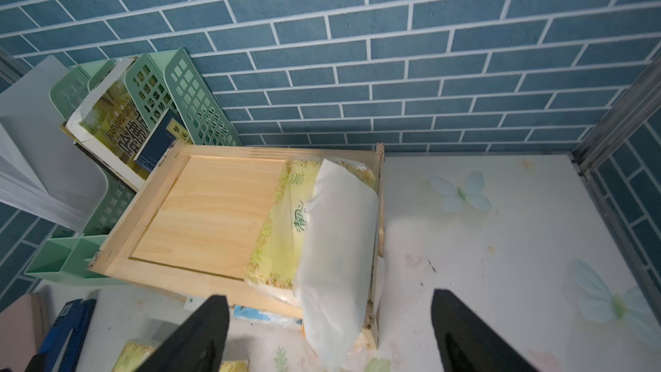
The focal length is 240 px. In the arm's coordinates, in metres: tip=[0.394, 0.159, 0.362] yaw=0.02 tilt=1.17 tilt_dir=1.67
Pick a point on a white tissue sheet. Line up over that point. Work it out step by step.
White tissue sheet: at (333, 276)
Where the gripper would land: (349, 336)
Gap right in the image ≈ -0.009 m
Gap up in the image ≈ 0.035 m
Image right, in the arm's axes = (cos(yaw), sin(yaw)) = (cos(0.02), sin(0.02)) = (1.000, 0.020)
Image up, in the arm's axes = (-sin(yaw), cos(yaw)) = (-0.020, 1.000)
Move = gap right · image right + gap up · image up = -0.009 · (1.000, 0.020) + 0.035 · (-0.020, 1.000) = (-0.010, 0.035) m
Goal = tip + move = (0.394, 0.159) + (-0.010, 0.035) = (0.384, 0.194) m
Distance to move = √((-0.010)² + 0.035²) = 0.036 m
Lined up before moving (within 0.02 m)? 0.036 ≥ 0.02, so no
